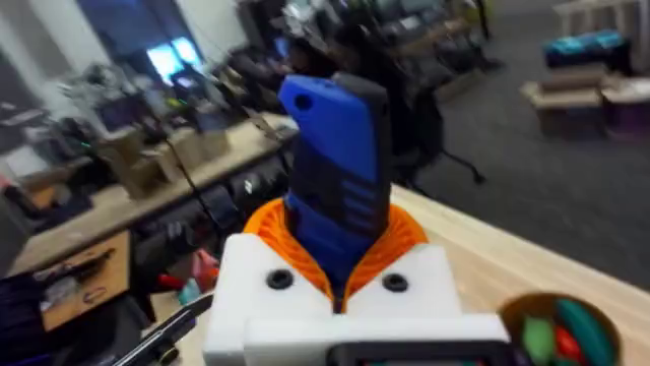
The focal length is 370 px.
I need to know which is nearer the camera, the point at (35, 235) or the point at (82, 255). the point at (82, 255)
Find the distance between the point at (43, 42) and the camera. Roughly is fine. 4.1 m
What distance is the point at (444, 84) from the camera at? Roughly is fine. 4.8 m
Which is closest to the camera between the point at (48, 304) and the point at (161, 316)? the point at (161, 316)
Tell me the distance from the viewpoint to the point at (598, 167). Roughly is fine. 2.5 m
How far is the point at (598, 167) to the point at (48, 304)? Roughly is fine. 3.1 m
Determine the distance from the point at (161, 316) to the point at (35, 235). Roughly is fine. 1.7 m
